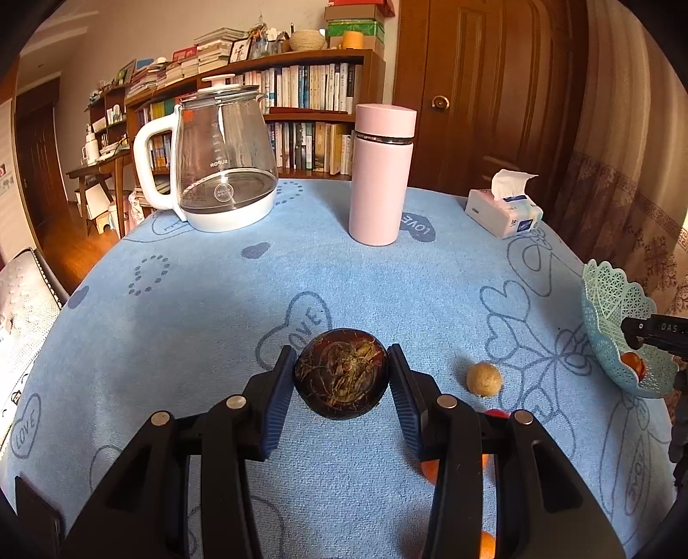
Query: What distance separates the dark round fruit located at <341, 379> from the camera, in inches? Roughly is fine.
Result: 4 in
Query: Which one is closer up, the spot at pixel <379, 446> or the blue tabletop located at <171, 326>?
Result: the spot at pixel <379, 446>
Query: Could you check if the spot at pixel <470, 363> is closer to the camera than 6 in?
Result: no
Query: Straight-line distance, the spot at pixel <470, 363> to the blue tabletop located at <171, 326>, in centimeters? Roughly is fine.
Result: 26 cm
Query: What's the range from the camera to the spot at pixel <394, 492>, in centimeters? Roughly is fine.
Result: 12 cm
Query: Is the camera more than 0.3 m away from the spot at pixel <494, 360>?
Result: no
